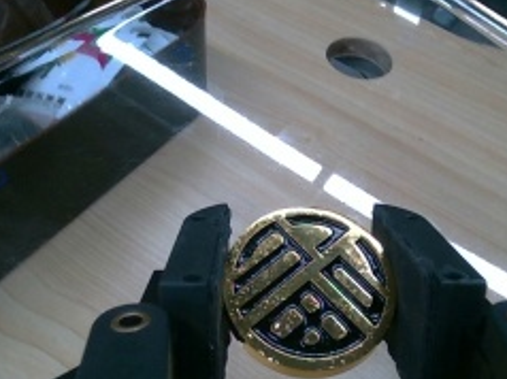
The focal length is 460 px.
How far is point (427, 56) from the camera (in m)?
0.354
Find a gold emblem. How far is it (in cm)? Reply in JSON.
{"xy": [307, 297], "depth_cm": 8.3}
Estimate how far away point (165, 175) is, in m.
0.269
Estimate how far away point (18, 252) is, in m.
0.225
